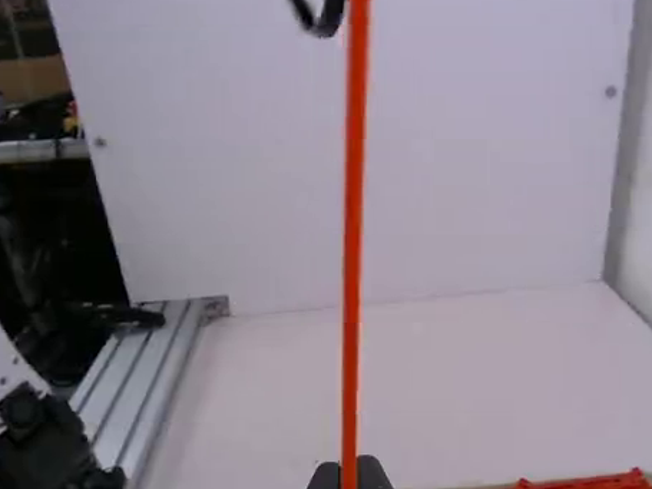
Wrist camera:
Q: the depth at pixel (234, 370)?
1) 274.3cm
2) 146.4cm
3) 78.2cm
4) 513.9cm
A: 3
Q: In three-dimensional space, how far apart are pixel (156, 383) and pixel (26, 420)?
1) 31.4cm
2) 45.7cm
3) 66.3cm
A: 1
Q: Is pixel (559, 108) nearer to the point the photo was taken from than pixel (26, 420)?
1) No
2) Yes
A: 1
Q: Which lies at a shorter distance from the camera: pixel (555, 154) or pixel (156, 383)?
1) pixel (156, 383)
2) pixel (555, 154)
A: 1
